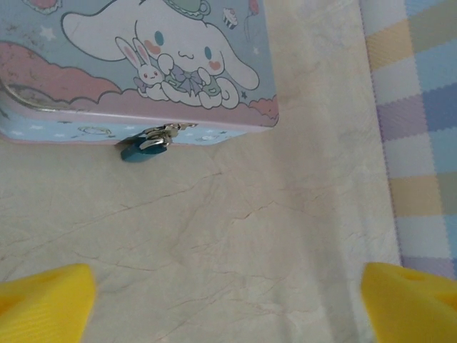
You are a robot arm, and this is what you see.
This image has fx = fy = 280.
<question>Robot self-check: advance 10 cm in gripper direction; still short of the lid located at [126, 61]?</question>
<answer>nope</answer>
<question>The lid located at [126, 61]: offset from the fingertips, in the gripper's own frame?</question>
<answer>Go 0.049 m left, 0.061 m up and 0.079 m forward.</answer>
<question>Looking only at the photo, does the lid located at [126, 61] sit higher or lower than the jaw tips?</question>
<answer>The lid located at [126, 61] is higher in the photo.</answer>
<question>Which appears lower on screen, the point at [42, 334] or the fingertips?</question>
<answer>The point at [42, 334] is lower in the 2D image.</answer>
